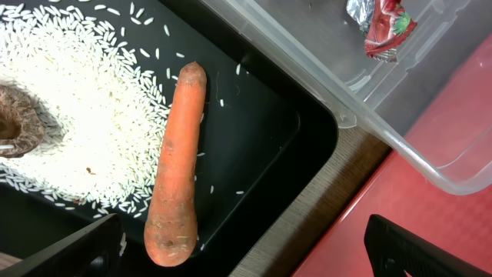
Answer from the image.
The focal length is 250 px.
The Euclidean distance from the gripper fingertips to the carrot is 97 mm.
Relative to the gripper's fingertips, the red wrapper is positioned 94 mm to the right, 68 mm up and 102 mm forward.
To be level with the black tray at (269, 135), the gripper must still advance 108 mm.
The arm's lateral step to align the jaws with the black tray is 18 mm to the right.
